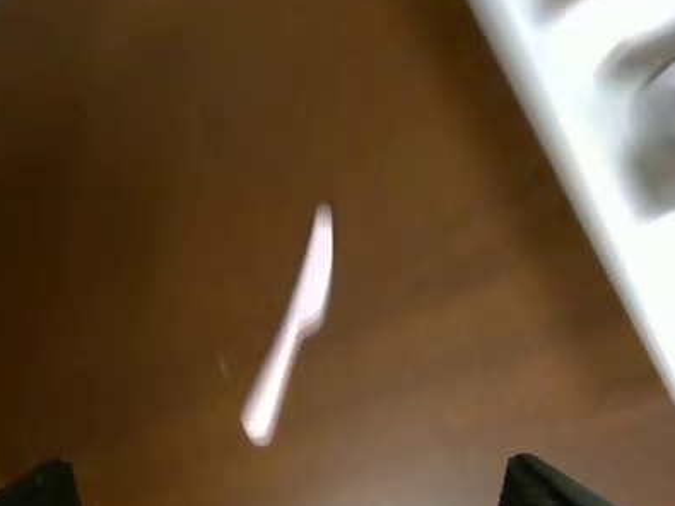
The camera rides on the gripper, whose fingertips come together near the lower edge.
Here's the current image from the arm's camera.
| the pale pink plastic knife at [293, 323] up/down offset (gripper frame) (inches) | down by 4.6 |
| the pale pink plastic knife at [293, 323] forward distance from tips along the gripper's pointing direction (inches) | 10.3 |
